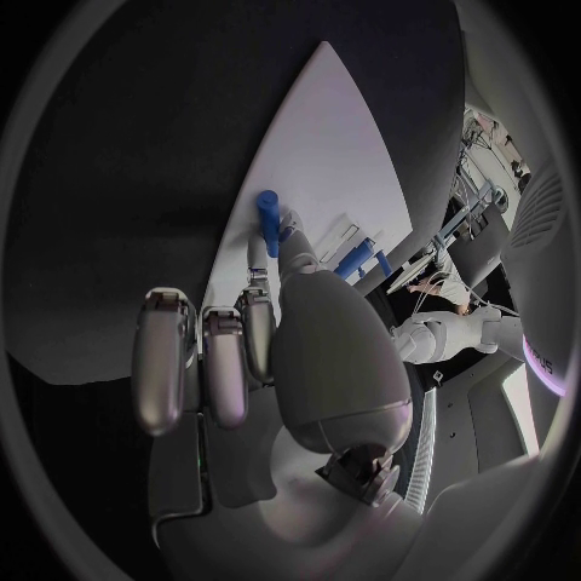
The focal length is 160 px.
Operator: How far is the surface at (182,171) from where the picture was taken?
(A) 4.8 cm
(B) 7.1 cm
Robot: B
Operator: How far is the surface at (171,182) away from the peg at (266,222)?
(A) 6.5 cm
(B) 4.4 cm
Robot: A
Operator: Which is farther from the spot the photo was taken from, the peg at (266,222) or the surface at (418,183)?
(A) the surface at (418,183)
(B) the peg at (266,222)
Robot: A
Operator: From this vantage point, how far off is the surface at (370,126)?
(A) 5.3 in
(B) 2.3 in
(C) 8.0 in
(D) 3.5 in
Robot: D
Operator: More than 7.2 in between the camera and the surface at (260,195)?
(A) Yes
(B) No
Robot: B
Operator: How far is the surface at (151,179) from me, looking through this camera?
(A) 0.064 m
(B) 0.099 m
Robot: A
